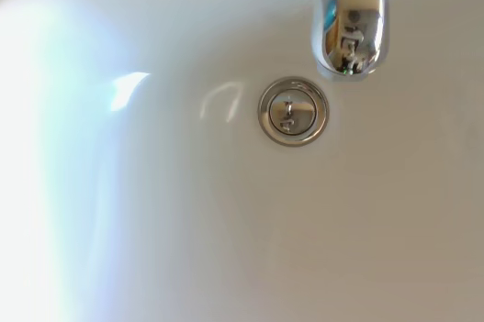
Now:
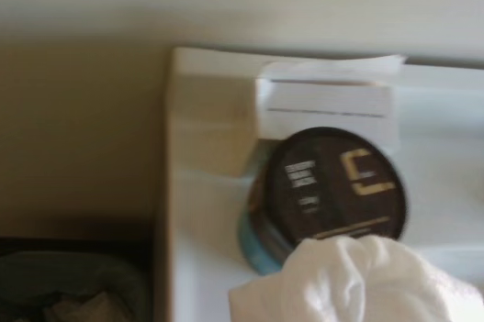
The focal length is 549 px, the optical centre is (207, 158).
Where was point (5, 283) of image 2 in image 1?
out of view
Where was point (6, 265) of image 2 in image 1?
out of view
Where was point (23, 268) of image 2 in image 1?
out of view
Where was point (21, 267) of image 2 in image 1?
out of view
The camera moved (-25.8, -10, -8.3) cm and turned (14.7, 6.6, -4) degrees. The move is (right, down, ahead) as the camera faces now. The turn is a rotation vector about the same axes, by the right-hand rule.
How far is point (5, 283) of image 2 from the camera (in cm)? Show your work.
Match in image 1: out of view, so can't triangulate
Depth by eye ≈ 79.4 cm
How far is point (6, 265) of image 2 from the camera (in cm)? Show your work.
Match in image 1: out of view, so can't triangulate
Depth by eye ≈ 75.9 cm
